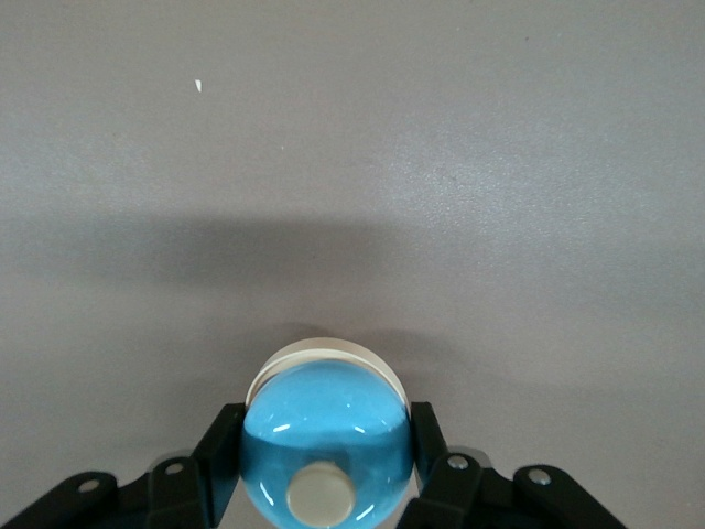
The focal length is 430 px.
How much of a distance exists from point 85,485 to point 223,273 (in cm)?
10.3

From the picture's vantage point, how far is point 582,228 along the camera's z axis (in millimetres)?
183

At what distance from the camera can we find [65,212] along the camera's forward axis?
19.3 cm

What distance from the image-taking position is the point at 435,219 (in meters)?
0.185

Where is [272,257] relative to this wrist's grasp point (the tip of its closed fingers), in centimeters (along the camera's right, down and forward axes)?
(-2.6, -6.4, 2.7)

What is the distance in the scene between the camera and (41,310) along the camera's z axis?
198 millimetres

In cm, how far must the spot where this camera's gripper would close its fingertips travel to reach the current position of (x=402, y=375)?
4.4

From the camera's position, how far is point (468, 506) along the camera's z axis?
0.092 meters

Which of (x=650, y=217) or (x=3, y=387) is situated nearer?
(x=650, y=217)

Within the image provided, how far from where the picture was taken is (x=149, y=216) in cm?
19.1

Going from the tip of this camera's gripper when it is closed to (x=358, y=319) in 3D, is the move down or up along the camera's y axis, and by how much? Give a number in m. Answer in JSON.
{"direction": "up", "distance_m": 0.036}

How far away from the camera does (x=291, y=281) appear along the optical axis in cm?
19.1

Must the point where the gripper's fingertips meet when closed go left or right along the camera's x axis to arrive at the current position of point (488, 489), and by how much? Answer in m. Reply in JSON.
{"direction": "right", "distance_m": 0.045}

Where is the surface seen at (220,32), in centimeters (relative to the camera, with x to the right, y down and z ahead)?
(-5.8, -10.1, 18.3)

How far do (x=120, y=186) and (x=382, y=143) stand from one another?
11.9 cm

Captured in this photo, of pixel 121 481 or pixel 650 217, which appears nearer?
pixel 650 217

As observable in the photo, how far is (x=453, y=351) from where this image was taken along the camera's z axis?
19.0 cm

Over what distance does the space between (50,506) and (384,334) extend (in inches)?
5.04

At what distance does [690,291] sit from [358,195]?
0.150m

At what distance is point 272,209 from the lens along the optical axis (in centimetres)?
18.9

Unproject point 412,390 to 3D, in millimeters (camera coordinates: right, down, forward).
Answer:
(26, 56, 193)

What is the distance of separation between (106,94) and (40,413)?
153mm

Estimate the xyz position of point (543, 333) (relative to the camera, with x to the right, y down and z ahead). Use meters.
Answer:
(0.083, 0.030, 0.188)

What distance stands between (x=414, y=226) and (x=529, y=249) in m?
0.051
